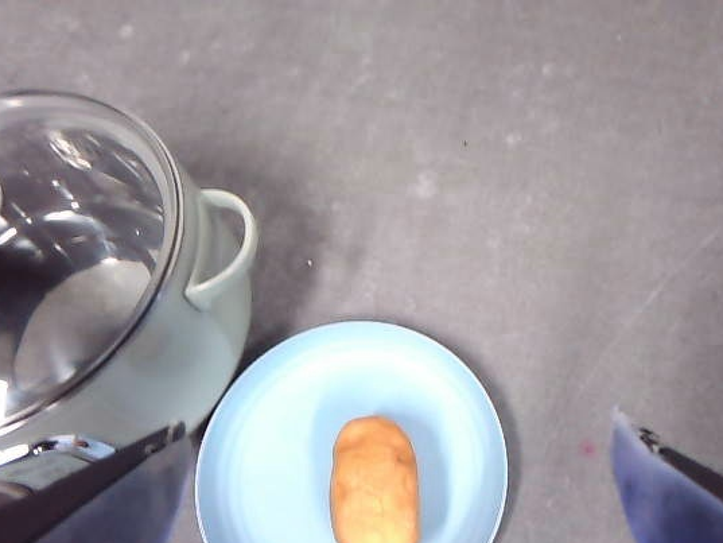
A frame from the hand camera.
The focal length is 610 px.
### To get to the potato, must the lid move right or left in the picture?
right

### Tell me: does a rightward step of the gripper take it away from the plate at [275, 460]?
yes

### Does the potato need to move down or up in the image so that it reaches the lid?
up

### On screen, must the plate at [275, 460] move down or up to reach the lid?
up

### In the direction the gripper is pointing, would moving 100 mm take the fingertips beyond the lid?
no

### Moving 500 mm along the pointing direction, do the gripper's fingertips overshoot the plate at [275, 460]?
yes

